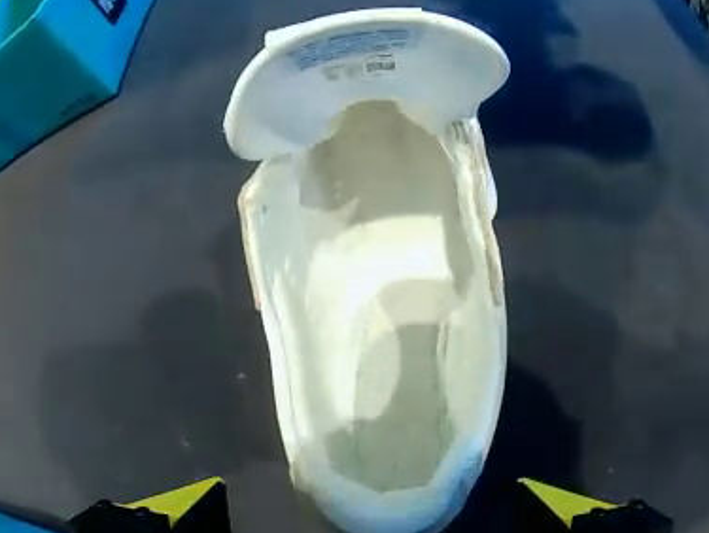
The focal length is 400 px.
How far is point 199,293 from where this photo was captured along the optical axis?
0.248 meters

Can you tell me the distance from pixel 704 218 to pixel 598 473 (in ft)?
0.657

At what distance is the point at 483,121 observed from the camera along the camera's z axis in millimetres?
252

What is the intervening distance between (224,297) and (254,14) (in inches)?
11.18

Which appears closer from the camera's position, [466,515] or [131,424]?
[466,515]

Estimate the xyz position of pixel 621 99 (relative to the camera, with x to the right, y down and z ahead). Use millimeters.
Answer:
(204, -143, 245)

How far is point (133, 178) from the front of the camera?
0.290 metres

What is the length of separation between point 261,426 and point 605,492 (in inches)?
8.36

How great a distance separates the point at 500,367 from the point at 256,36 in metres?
0.342

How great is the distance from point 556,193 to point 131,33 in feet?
1.490

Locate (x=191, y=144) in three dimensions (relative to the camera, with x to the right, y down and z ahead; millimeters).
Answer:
(-126, -99, 287)

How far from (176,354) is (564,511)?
23.8 cm

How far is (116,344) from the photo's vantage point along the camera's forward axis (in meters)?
0.250

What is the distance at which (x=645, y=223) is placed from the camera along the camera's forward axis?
0.706ft

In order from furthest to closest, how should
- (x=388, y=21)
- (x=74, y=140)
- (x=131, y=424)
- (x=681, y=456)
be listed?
(x=74, y=140)
(x=131, y=424)
(x=681, y=456)
(x=388, y=21)

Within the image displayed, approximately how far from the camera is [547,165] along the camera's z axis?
0.237 m

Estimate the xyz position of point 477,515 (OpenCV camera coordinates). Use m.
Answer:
(0.069, 0.136, 0.183)

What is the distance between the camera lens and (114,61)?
32.1cm

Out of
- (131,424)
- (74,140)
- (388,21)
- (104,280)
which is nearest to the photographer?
(388,21)

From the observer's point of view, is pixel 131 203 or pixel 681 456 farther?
pixel 131 203

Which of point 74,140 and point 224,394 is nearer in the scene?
point 224,394

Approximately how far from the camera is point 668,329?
19.4 centimetres

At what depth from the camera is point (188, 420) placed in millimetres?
225
